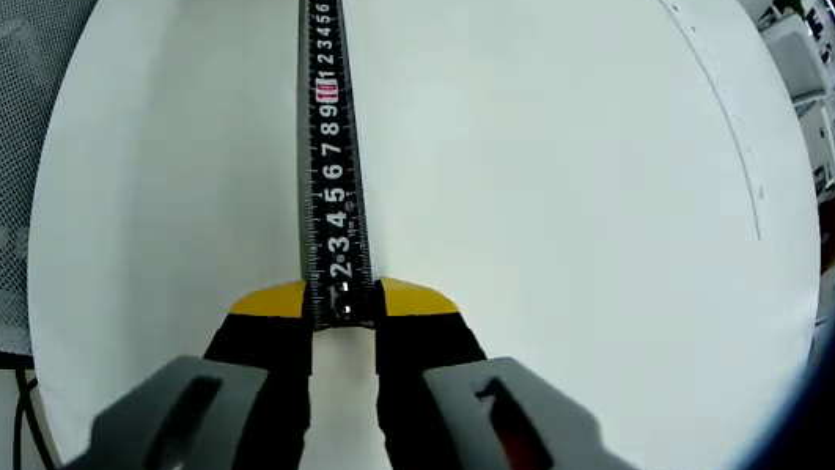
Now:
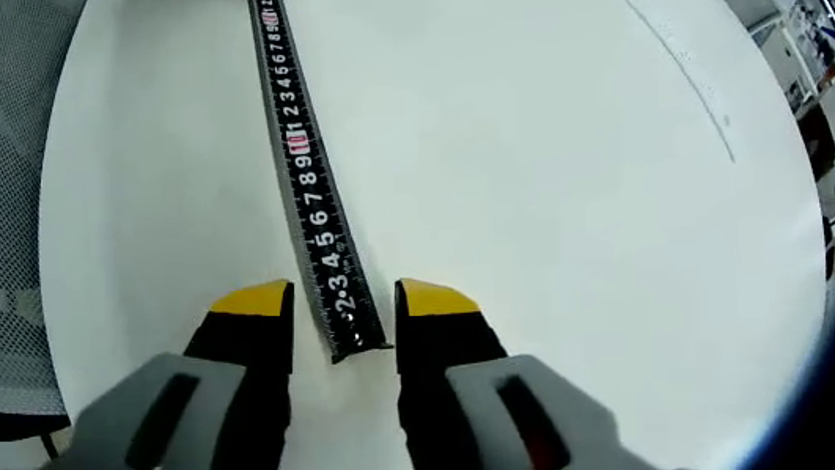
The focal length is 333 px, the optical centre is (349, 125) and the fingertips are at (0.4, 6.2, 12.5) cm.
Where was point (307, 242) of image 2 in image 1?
[315, 220]
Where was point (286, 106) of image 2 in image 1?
[322, 69]
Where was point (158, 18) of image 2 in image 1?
out of view
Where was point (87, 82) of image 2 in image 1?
[119, 25]
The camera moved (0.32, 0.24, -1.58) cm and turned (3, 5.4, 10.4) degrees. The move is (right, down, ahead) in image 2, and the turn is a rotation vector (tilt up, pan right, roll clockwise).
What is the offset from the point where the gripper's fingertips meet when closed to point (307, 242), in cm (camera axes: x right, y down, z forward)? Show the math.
Match in image 1: (315, 220)
Lens distortion: too large to triangulate
Depth ≈ 14.0 cm
Right of the camera ≈ -1.9 cm
Down from the camera ≈ 5.2 cm
From the fingertips = (right, down, depth) − fingertips = (-1.9, 5.2, 14.0) − (0.4, 6.2, 12.5) = (-2.3, -1.0, 1.5) cm
Would closing now pinch that exact spot? maybe
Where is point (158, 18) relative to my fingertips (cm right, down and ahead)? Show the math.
Match in image 1: out of view, so can't triangulate
Depth ≈ 23.9 cm
Right of the camera ≈ -16.3 cm
Down from the camera ≈ -9.1 cm
From the fingertips = (right, down, depth) − fingertips = (-16.3, -9.1, 23.9) − (0.4, 6.2, 12.5) = (-16.7, -15.3, 11.4) cm
Would closing now pinch that exact spot? no
